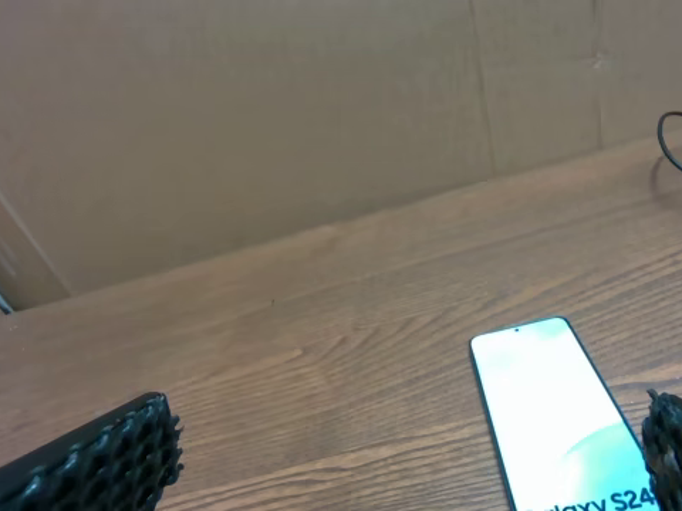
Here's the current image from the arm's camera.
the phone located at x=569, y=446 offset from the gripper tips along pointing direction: 11.3 cm
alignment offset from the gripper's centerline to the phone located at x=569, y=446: 9.6 cm right; 13.5 cm down
